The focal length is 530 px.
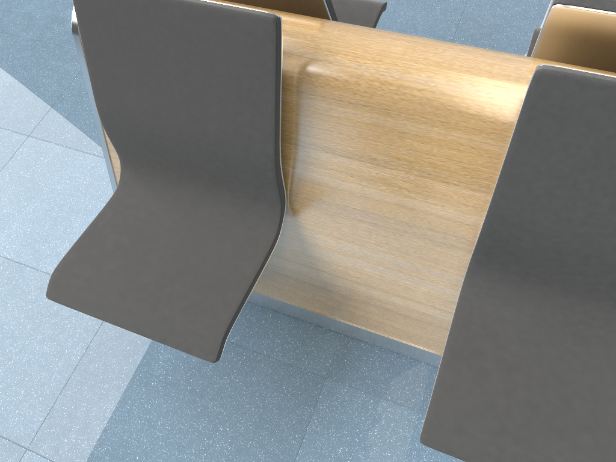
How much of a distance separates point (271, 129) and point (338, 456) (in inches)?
35.3

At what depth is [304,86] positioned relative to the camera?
3.77ft

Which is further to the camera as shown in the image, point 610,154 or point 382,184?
point 382,184

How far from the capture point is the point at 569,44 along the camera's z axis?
108cm

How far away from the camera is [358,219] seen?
132cm

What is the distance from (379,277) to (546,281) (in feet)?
1.35

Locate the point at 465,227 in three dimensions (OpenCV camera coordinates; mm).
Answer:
(359, -8, 1212)

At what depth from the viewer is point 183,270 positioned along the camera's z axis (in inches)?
52.2

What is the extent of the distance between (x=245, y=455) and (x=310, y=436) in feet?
0.61

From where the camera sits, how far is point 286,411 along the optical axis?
1.52 m

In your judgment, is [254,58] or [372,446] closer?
[254,58]

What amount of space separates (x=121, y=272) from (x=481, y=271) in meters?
0.87

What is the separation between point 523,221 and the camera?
41.8 inches

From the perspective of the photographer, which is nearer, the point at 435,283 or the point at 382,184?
the point at 382,184

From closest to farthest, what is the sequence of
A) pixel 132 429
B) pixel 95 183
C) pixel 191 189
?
pixel 191 189 < pixel 132 429 < pixel 95 183

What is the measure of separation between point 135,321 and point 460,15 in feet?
6.04

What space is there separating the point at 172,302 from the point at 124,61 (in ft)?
1.86

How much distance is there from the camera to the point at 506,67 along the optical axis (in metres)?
1.04

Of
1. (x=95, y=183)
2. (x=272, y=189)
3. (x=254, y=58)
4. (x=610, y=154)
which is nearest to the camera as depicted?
(x=610, y=154)

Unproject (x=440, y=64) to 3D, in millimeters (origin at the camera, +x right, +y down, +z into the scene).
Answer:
(263, -331, 1061)

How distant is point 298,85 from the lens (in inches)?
45.3

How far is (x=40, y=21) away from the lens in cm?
253

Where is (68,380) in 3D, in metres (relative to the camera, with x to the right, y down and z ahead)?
(-0.73, 0.46, 1.63)
